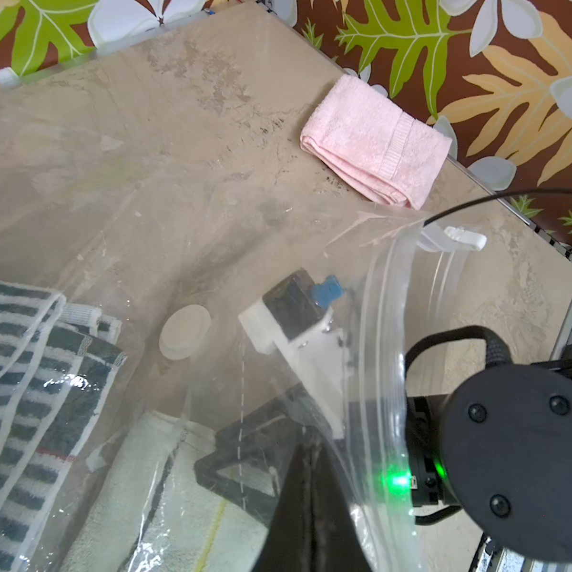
[request] I'd like to know the width of the pink terry towel. Report lengths in centimeters. Answer in JSON.
[reply] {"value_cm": 19.1}
[request] What is the depth value of the pink terry towel in centimeters? Answer in JSON.
[reply] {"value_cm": 45.5}
